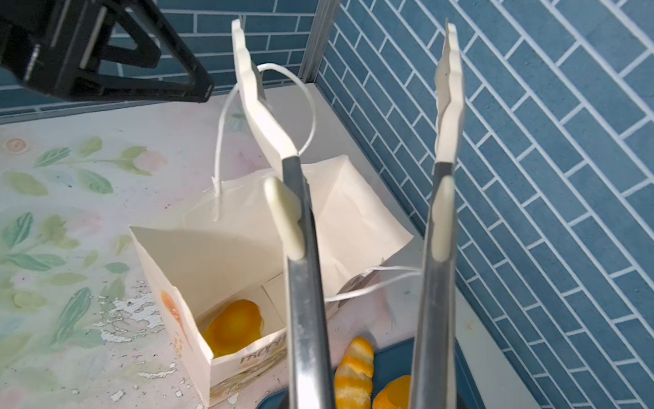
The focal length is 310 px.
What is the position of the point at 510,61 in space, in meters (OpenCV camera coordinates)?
(0.285, -0.205, 0.463)

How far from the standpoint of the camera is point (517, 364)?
599 mm

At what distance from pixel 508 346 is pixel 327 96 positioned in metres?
0.691

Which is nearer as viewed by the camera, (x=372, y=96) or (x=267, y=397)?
(x=267, y=397)

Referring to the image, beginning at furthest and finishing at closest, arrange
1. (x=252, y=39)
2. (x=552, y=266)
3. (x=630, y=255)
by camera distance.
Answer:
(x=252, y=39) > (x=552, y=266) > (x=630, y=255)

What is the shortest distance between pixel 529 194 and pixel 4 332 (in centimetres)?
72.9

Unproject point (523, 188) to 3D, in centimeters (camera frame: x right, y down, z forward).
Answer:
(33.3, -2.5, 49.2)

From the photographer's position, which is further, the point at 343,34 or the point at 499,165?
the point at 343,34

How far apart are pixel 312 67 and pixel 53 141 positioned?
0.520 meters

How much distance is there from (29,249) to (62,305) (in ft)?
0.276

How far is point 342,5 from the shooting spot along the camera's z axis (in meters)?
0.706

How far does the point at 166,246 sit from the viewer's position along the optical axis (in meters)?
0.286

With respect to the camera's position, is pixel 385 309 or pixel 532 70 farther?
pixel 385 309

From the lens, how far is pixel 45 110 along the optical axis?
568 millimetres

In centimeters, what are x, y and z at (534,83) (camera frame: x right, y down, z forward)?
(31.2, -16.9, 44.2)

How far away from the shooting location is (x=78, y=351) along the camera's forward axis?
0.414 metres

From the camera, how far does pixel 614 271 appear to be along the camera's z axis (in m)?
0.417

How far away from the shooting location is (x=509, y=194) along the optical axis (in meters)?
0.514

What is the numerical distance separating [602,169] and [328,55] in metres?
0.610

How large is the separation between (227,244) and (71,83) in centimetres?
21.1

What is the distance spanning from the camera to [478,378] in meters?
0.567

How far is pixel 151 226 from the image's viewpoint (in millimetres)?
261

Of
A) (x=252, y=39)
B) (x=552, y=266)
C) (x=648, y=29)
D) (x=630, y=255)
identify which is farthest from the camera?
(x=252, y=39)
